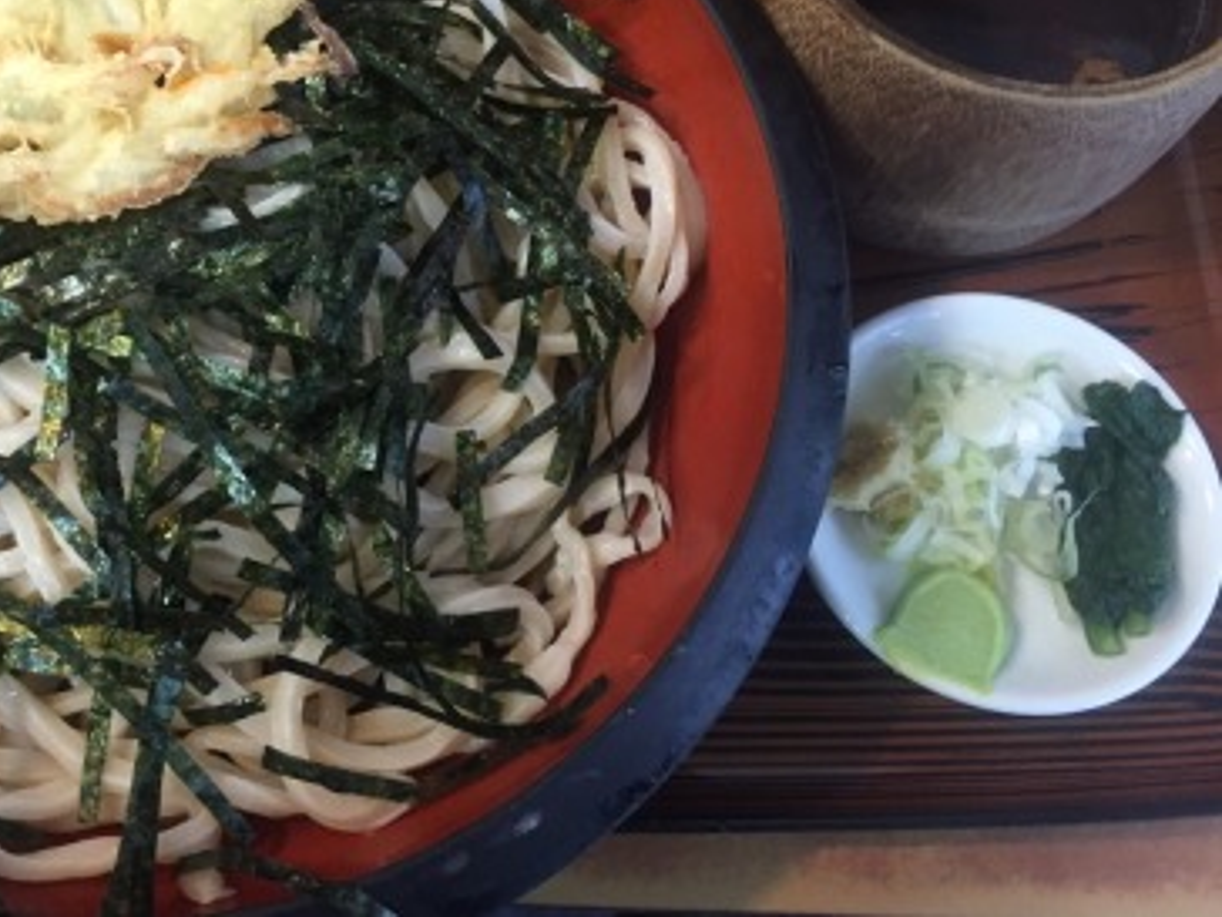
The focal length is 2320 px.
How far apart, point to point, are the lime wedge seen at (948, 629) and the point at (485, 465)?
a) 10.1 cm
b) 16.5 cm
a
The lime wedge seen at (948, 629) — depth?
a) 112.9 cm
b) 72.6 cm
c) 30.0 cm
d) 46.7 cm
d
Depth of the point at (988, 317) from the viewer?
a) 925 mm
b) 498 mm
b
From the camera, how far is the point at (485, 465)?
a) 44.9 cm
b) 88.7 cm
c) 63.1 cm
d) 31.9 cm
a
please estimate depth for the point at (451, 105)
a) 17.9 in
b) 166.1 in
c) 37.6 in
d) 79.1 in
a
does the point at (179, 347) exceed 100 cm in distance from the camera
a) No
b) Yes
a
